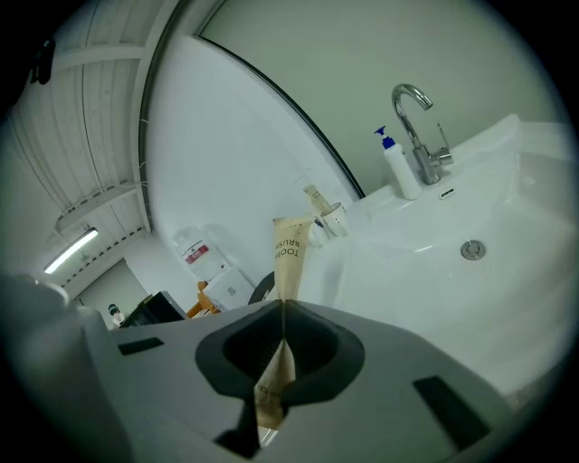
point (270, 108) camera range (centimetres): 40.8
point (178, 141) camera depth (centimetres): 71.8
point (385, 234) distance from viewpoint (centimetres): 32.5
point (332, 222) depth (from camera) (centimetres): 41.3
camera-nearest of point (373, 132) and point (199, 222): point (373, 132)
dist point (270, 108) to point (178, 141) (centimetres): 80.9
